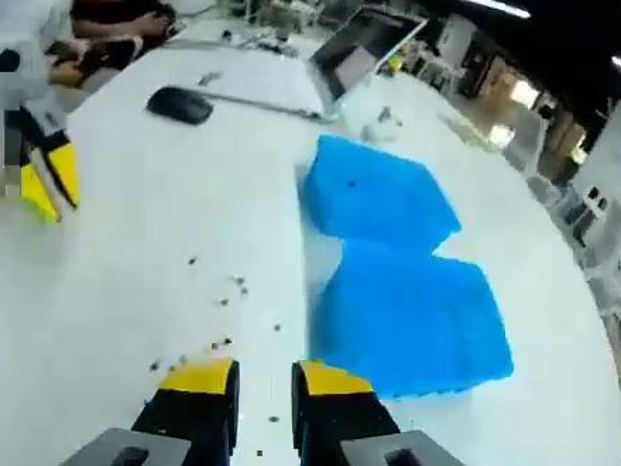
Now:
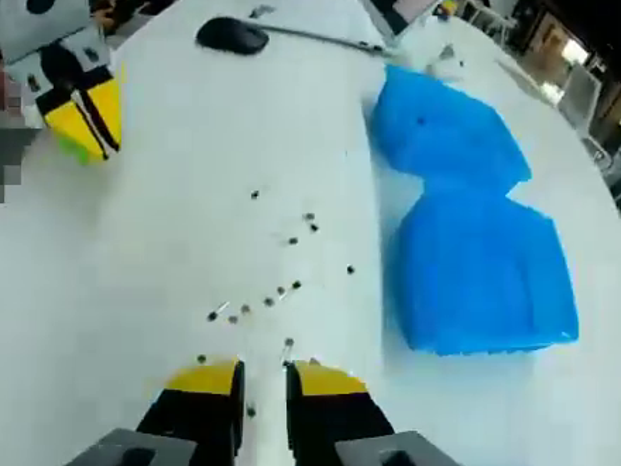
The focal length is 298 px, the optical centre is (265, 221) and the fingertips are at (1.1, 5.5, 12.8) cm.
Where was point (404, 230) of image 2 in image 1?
[329, 292]
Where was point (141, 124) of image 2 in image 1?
[93, 193]
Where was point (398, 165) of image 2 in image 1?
[326, 229]
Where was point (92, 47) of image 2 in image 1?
[51, 112]
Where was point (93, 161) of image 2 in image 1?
[49, 222]
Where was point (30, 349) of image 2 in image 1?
out of view
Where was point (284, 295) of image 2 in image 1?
[216, 351]
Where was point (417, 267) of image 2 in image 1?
[338, 324]
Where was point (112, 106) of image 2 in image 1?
[69, 169]
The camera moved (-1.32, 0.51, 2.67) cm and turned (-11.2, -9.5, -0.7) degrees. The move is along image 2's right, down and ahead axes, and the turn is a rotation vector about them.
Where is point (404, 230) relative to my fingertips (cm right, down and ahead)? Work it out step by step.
Same point in image 1: (329, 292)
Lens distortion: too large to triangulate
Depth ~ 21.0 cm
Right of the camera ~ 10.6 cm
Down from the camera ~ 0.8 cm
Offset = (right, down, depth) - fingertips = (10.6, 0.8, 21.0) - (1.1, 5.5, 12.8) = (9.5, -4.7, 8.2) cm
Would the fingertips close on that exact spot? no
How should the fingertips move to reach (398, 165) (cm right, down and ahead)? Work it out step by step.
Same point in image 1: (326, 229)
Lens distortion: too large to triangulate
Depth ~ 25.3 cm
Right of the camera ~ 12.3 cm
Down from the camera ~ -5.1 cm
Offset = (right, down, depth) - fingertips = (12.3, -5.1, 25.3) - (1.1, 5.5, 12.8) = (11.2, -10.6, 12.5) cm
Would the fingertips close on that exact spot? no
